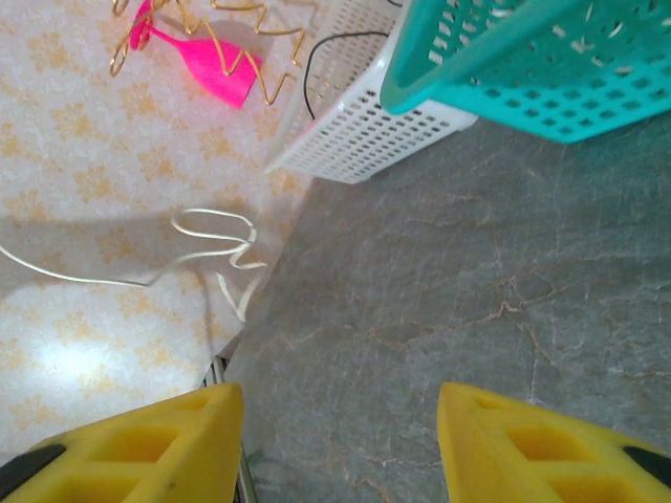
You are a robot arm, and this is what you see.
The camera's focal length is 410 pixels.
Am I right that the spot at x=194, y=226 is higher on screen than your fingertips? Yep
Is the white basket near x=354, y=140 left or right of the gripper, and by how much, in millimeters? right: 13
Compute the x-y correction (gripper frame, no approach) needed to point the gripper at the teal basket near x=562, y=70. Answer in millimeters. right: 90; up: 65
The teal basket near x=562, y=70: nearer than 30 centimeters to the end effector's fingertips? Yep
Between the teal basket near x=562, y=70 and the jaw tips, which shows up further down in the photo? The jaw tips
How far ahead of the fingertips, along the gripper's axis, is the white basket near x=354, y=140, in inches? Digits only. 11.4
